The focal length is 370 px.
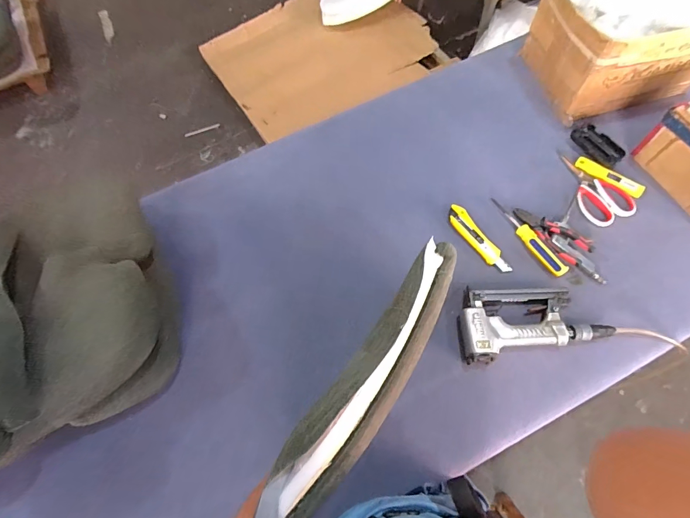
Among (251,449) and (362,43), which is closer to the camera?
(251,449)

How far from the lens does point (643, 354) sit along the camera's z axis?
65.3 centimetres

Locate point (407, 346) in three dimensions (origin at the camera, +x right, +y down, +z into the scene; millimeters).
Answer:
(79, 111, 471)

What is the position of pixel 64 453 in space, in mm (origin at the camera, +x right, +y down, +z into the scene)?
(-462, 320, 608)

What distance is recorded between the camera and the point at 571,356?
64.4 centimetres

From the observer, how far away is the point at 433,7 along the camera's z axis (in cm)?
201.3

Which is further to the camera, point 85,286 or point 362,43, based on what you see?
point 362,43

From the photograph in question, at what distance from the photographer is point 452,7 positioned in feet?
6.668

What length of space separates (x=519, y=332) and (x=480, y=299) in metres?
0.083

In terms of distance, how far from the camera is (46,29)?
6.674ft

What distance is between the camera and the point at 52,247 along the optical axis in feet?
2.070

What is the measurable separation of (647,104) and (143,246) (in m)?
1.106

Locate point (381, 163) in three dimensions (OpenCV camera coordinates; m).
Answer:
(0.084, -0.224, 0.866)

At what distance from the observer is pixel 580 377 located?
640 millimetres

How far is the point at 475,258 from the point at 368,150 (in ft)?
1.189

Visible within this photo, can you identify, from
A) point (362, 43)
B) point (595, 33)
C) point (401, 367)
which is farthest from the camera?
point (362, 43)

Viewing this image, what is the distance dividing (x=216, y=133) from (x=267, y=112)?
1.106 ft

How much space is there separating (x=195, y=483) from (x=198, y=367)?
0.595 feet

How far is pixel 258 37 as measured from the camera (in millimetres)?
1827

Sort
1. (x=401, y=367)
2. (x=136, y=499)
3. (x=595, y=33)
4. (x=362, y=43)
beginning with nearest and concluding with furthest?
1. (x=401, y=367)
2. (x=136, y=499)
3. (x=595, y=33)
4. (x=362, y=43)

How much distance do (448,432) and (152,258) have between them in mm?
620

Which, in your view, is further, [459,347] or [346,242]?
[346,242]

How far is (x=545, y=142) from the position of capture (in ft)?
2.702
